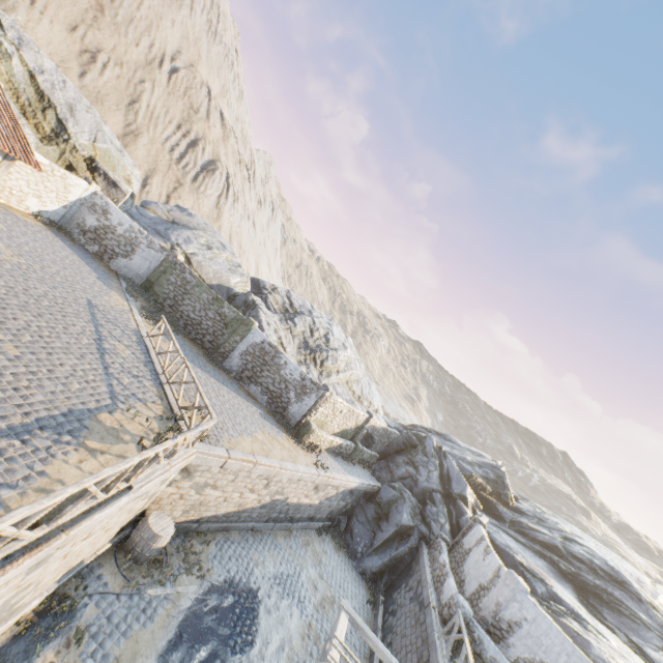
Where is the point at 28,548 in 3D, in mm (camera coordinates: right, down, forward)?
(-4749, 3401, 5195)

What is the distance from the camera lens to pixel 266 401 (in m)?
19.0

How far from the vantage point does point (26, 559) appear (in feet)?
16.6

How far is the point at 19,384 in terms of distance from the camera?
7.70 meters

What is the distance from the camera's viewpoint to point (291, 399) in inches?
744

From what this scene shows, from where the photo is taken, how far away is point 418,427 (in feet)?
118

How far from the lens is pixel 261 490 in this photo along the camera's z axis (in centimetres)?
1380

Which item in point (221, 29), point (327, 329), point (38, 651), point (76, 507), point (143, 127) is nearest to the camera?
point (76, 507)

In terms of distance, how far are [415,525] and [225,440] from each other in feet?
45.4

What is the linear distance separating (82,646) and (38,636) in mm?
938

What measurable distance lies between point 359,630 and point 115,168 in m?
28.5

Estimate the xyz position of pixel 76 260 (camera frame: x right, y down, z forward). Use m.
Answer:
(-12.89, -3.58, 16.73)

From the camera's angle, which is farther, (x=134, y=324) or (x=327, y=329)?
(x=327, y=329)

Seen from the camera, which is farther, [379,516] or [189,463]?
[379,516]

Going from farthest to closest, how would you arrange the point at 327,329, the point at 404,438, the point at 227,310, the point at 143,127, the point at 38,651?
1. the point at 143,127
2. the point at 327,329
3. the point at 404,438
4. the point at 227,310
5. the point at 38,651

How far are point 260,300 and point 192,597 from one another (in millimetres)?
19151

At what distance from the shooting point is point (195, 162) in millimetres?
44938

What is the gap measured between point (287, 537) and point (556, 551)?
20074 mm

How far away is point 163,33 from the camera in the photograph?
157ft

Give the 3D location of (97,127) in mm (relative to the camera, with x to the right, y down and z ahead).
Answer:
(-14953, -13030, 21219)

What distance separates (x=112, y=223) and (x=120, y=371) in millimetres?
12761

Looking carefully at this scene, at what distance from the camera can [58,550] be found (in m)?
6.28

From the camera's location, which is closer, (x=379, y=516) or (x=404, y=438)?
(x=379, y=516)
